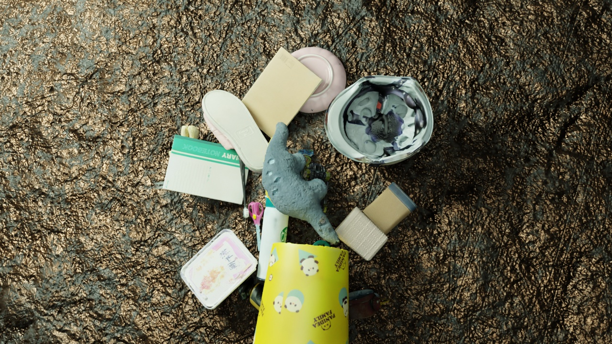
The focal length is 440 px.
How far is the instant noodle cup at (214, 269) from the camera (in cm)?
112.9
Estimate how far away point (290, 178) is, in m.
1.036
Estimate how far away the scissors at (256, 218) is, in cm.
115.5
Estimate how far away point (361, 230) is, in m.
1.063
